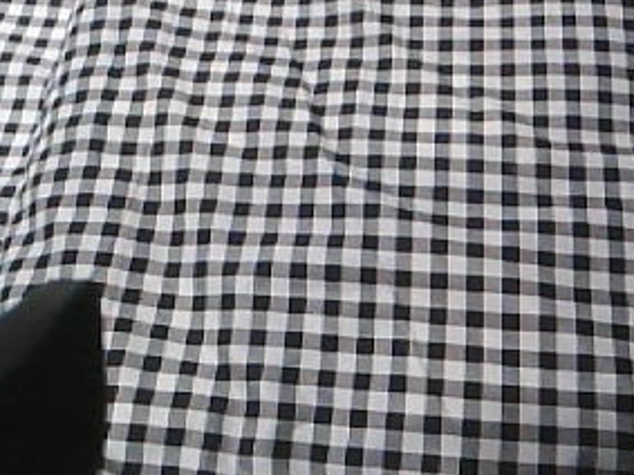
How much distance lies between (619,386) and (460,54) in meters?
0.243

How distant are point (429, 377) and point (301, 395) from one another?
0.073 meters

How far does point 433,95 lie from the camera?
71.4 centimetres

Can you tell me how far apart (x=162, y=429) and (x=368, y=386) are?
0.117m

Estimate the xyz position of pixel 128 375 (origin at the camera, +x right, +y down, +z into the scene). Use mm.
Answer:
(-106, 77, 670)

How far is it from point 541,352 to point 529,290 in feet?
0.120

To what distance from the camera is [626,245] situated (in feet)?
2.137

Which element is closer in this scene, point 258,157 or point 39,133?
point 39,133

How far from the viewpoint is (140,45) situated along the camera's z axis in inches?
23.80

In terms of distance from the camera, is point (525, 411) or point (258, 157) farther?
point (258, 157)

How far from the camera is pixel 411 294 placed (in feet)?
2.136

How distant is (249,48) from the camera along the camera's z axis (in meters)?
0.765

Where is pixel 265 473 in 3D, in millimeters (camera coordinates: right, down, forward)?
(-26, 128, 640)

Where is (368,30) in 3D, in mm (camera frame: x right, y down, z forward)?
(35, -142, 755)

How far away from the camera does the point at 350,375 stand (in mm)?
644

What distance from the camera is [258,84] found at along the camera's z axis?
745mm

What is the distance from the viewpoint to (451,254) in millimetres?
656

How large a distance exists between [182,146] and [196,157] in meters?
0.013

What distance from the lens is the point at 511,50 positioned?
0.723 meters

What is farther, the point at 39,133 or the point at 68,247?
the point at 68,247

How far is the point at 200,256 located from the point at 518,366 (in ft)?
0.673
